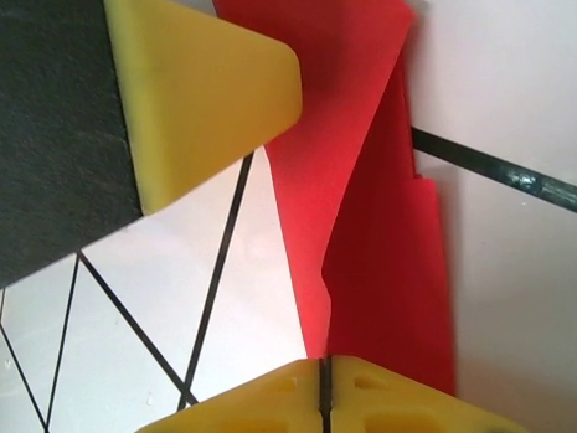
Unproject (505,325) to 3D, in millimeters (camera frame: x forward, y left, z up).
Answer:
(84, -38, -19)

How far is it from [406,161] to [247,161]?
0.054 m

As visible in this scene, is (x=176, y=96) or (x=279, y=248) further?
(x=279, y=248)

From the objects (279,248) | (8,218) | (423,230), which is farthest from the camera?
(279,248)

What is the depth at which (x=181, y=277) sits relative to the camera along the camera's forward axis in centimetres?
16.2

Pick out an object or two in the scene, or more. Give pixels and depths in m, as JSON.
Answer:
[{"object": "paper", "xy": [329, 13], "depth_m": 0.109}]

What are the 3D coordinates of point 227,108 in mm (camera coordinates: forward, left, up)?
(86, 11, 19)

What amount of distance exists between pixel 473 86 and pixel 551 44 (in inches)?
0.58

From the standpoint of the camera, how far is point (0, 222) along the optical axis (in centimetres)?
6.7

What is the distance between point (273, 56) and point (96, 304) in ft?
0.522

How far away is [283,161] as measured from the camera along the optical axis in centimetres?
12.1

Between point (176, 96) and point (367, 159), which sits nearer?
point (176, 96)

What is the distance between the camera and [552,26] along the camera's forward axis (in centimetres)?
7.8

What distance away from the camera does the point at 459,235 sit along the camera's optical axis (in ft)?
0.296

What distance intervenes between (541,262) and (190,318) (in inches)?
4.34

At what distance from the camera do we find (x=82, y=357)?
0.734 feet

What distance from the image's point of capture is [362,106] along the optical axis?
102 millimetres

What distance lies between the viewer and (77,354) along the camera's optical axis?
0.227 m
